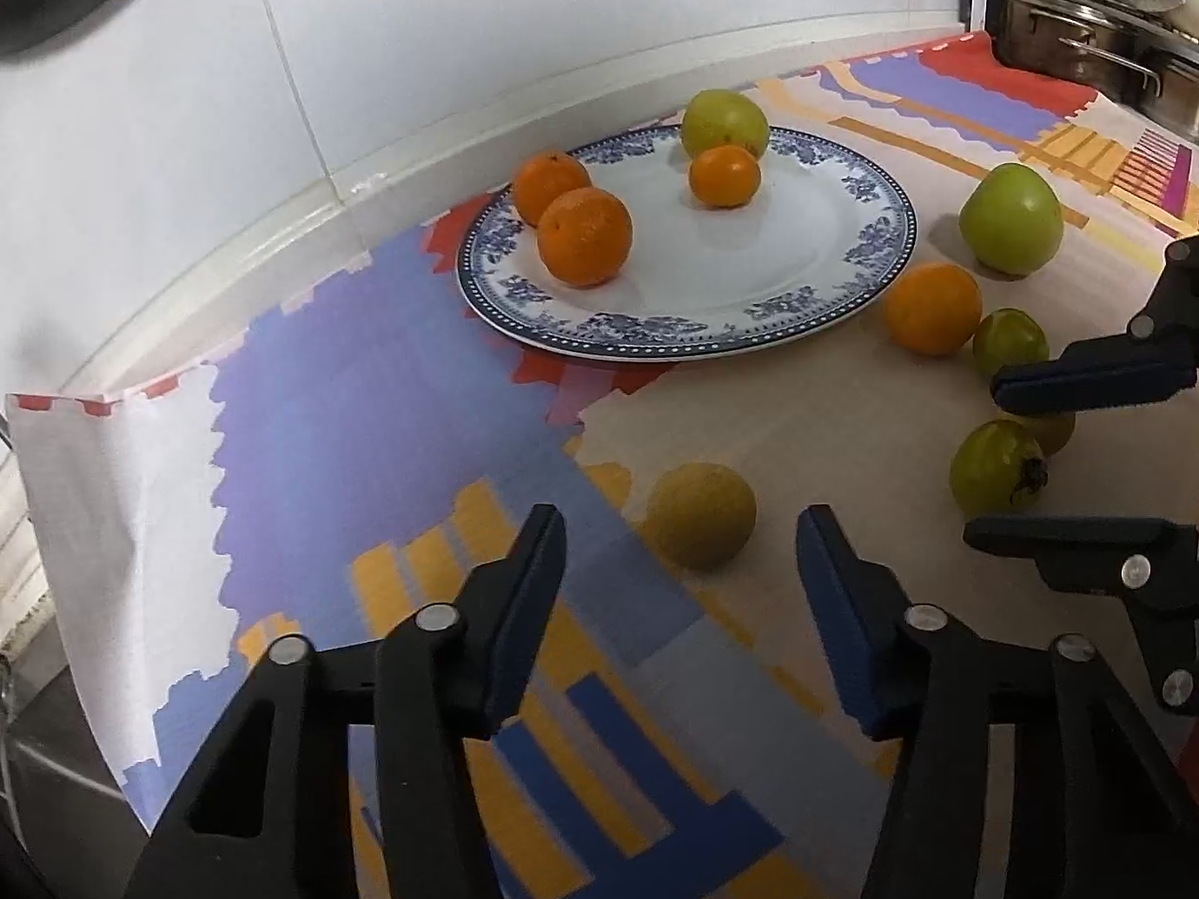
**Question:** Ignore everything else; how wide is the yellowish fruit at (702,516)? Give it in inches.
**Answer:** 1.1 inches

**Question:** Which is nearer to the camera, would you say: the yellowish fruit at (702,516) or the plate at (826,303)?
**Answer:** the yellowish fruit

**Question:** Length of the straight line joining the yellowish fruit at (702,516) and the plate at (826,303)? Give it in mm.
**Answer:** 96 millimetres

